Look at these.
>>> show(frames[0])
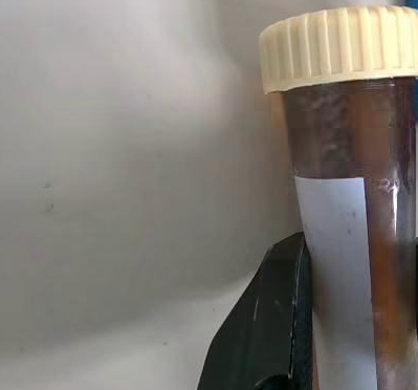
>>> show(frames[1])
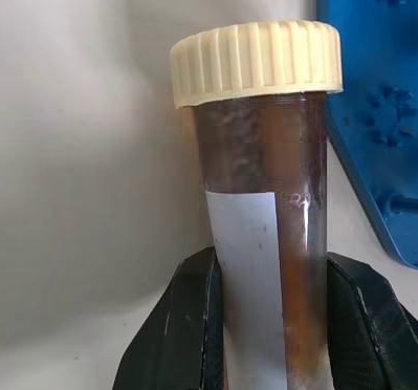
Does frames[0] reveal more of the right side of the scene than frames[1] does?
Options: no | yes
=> no
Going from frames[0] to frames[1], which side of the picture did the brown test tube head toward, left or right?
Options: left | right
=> left
